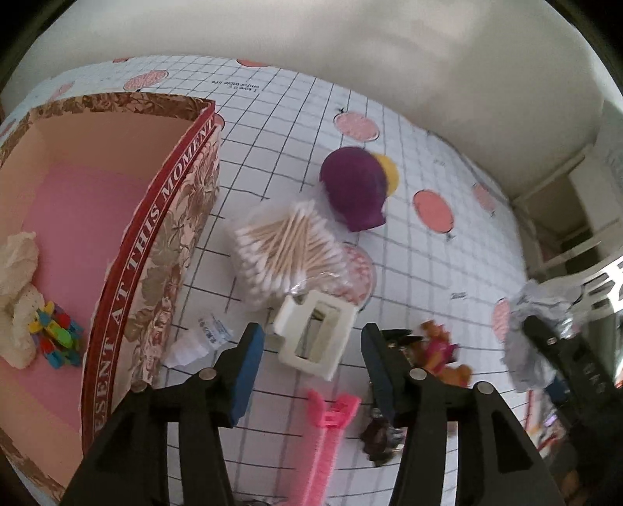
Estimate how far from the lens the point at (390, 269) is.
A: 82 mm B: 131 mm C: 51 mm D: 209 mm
D
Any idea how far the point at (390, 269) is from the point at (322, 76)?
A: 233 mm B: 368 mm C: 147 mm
B
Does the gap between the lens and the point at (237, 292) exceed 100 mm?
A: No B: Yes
B
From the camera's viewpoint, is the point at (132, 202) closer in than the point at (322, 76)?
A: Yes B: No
A
